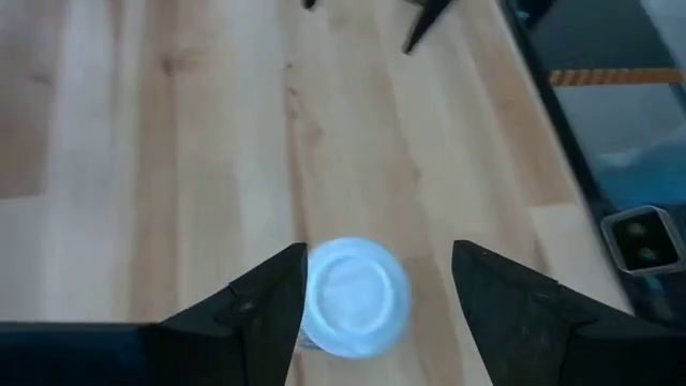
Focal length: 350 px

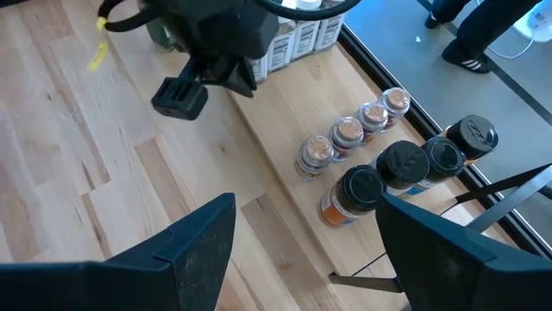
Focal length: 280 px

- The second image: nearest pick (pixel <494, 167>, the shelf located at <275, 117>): The shelf located at <275, 117>
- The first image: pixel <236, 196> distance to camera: 250 millimeters
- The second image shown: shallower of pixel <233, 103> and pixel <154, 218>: Pixel <154, 218>
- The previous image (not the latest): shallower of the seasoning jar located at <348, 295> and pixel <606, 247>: The seasoning jar located at <348, 295>
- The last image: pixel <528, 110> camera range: 1546 millimeters
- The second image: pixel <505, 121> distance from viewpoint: 1497 millimeters
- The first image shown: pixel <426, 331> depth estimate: 233 millimeters
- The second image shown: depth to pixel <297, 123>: 401 millimeters
